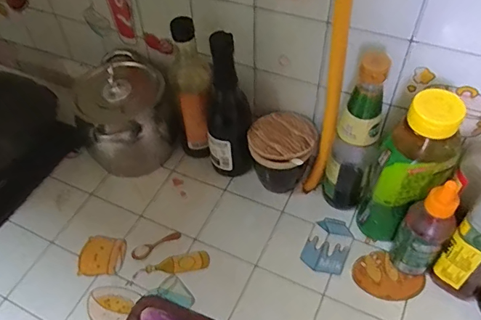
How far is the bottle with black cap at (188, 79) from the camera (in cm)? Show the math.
Edge pixels: (190, 17), (192, 156)
True size ≈ 21.3 cm
Size in pixels = √((192 - 190)² + (156 - 17)²) = 139 px
Focal length ≈ 440 px
Depth = focal length · true size / size in pixels = 440 · 21.3 / 139 = 67.4 cm
